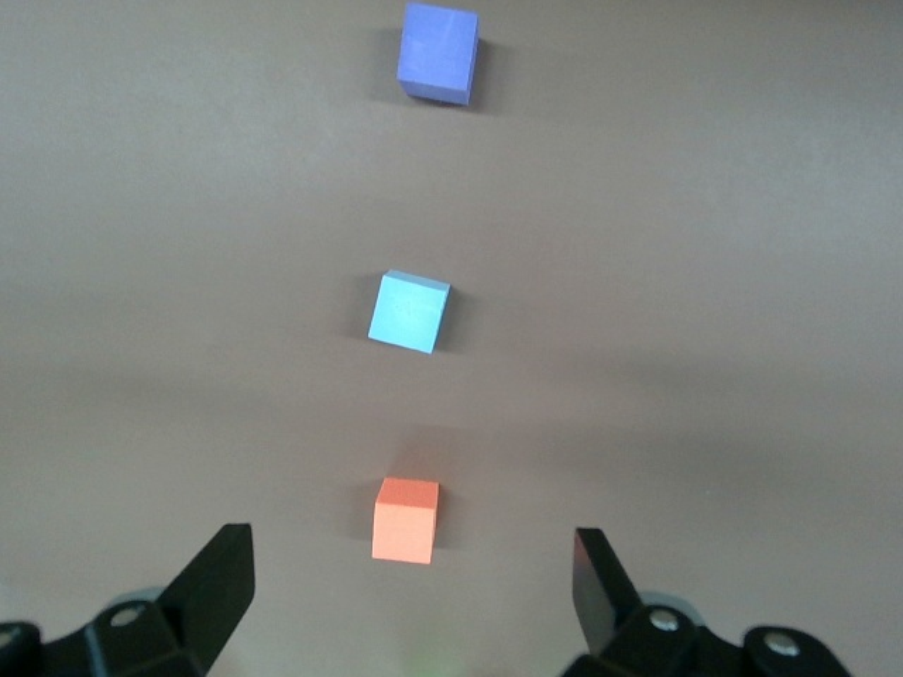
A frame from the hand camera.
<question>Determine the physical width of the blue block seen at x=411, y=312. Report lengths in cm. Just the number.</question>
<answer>6.2</answer>
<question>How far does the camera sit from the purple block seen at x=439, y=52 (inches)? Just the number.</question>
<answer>17.8</answer>
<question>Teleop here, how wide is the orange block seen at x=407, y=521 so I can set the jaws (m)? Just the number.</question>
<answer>0.065</answer>
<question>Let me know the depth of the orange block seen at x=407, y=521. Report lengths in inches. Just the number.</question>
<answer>21.5</answer>
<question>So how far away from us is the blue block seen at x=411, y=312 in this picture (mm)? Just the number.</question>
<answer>499</answer>
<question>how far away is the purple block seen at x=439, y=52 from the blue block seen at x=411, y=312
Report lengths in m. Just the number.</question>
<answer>0.221</answer>
